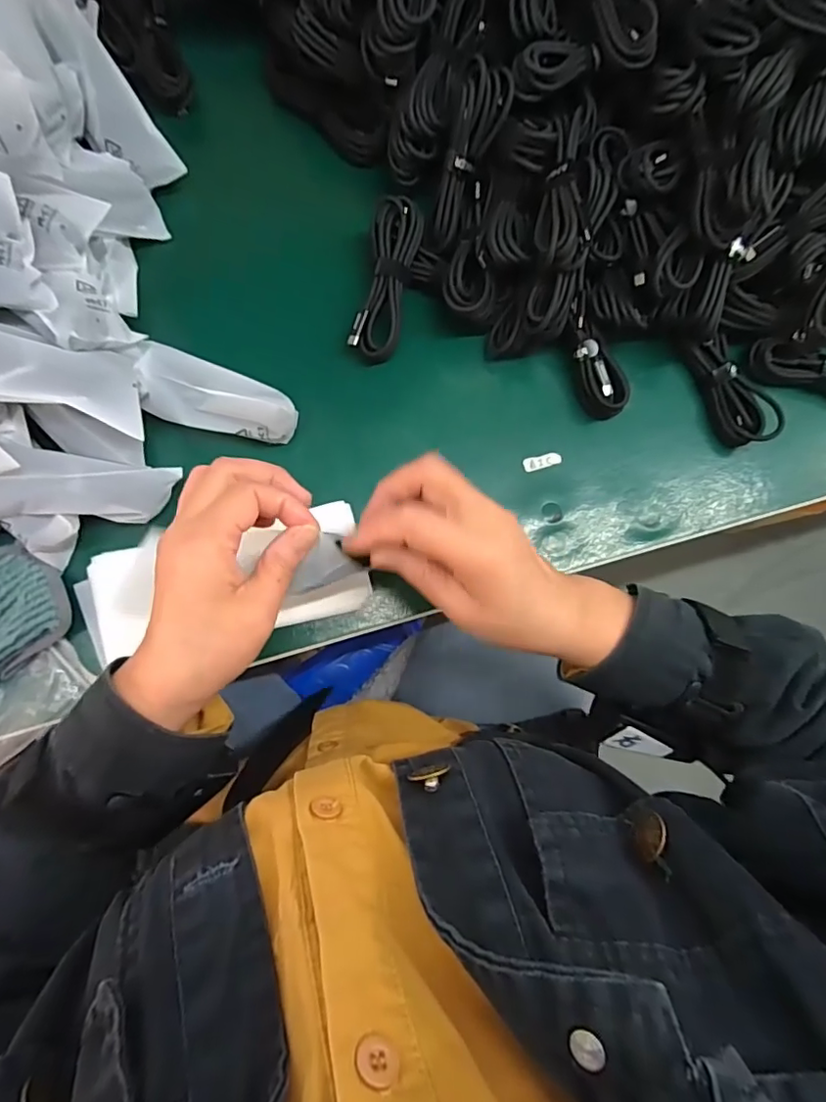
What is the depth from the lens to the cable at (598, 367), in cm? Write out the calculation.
Opposite edges: (574, 324), (625, 407)
Actual span across the line of sight ≈ 7.2 cm
Span in pixels = √((625 - 574)² + (407 - 324)²) = 97 px
Focal length ≈ 550 px
Distance = focal length × actual span / span in pixels = 550 × 7.2 / 97 = 40.8 cm
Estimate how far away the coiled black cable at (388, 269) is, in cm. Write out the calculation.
Opposite edges: (405, 196), (367, 363)
Actual span across the line of sight ≈ 12.3 cm
Span in pixels = √((405 - 367)² + (363 - 196)²) = 171 px
Distance = focal length × actual span / span in pixels = 550 × 12.3 / 171 = 39.6 cm
